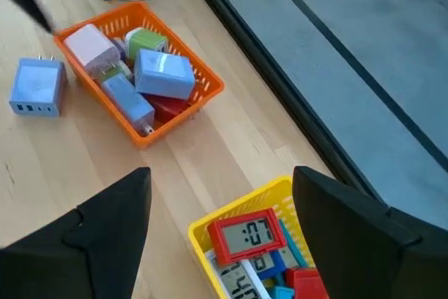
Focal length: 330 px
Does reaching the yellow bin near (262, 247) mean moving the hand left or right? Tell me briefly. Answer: Should be right.
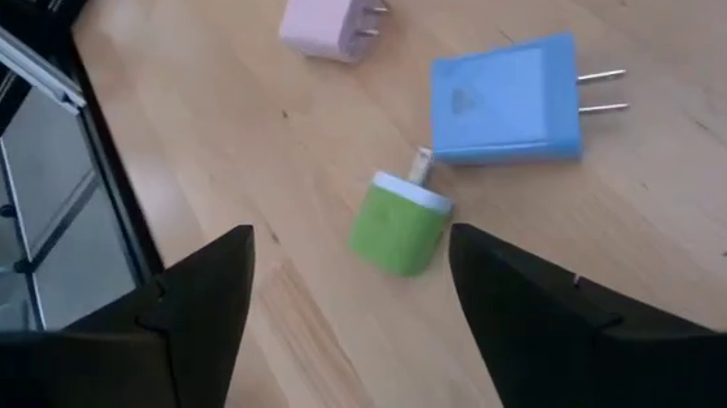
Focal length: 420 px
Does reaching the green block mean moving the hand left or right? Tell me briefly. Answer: Should be right.
